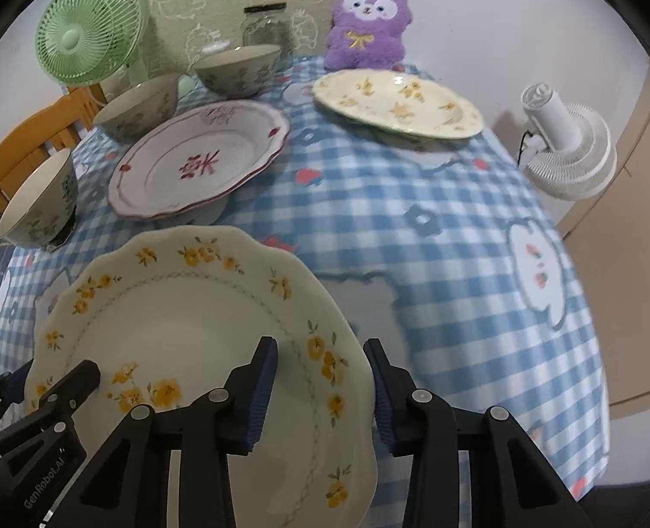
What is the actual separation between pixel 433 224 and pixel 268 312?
140 mm

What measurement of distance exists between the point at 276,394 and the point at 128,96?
1.376ft

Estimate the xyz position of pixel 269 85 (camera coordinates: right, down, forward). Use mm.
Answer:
(-83, -280, 341)

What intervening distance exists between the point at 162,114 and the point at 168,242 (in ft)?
0.703

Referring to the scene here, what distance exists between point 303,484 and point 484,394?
0.386ft

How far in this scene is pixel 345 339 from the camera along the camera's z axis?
10.3 cm

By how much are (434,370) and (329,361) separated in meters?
0.074

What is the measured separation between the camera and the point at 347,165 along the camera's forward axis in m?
0.227

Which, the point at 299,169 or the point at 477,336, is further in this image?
the point at 299,169

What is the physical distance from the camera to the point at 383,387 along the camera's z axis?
8.3 cm

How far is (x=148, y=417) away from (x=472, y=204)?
0.260 metres

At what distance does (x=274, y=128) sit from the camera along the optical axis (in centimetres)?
21.3

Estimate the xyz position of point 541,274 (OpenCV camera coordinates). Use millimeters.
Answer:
(187, 6, 173)

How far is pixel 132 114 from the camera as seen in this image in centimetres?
20.0

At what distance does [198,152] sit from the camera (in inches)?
9.23

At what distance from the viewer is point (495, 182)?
0.756ft

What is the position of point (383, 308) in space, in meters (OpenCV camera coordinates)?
(0.036, 0.027, 0.158)

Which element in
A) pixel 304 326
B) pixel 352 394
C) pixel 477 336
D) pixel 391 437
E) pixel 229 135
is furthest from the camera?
pixel 229 135

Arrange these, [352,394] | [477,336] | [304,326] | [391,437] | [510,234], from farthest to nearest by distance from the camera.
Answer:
1. [510,234]
2. [477,336]
3. [304,326]
4. [352,394]
5. [391,437]

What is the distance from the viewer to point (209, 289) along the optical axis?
0.143m

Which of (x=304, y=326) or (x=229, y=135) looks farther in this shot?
(x=229, y=135)

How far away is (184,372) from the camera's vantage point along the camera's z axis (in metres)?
0.121

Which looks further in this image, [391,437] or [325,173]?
[325,173]
